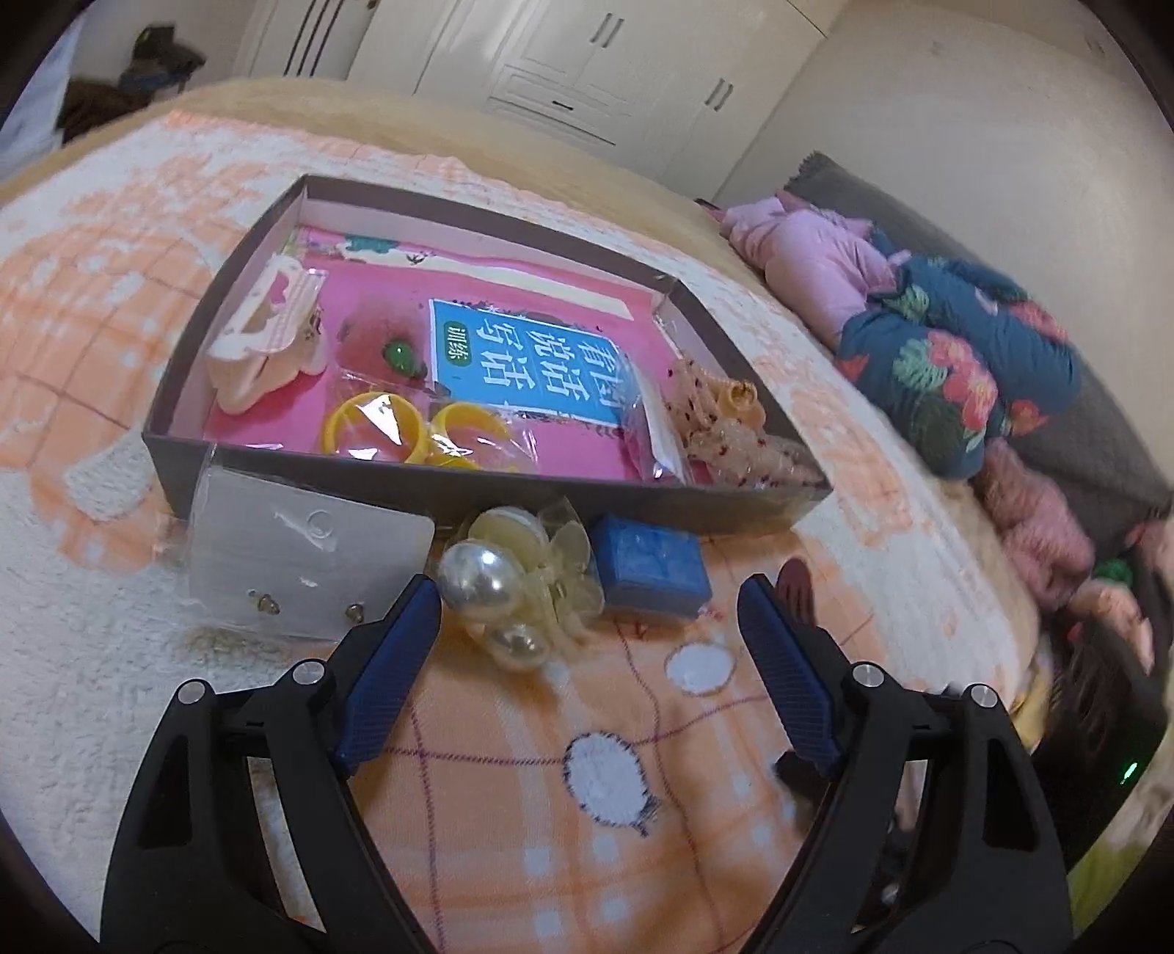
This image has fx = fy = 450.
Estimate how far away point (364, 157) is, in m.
0.348
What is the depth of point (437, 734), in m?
0.097
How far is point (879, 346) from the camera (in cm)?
62.4
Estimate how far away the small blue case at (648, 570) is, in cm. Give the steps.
True size ≈ 3.2 cm
Opposite edges: (644, 614), (654, 526)
Size in the image = √((654 - 644)² + (614 - 526)²) = 89 px
Depth = focal length · true size / size in the image = 450 · 3.2 / 89 = 16.2 cm
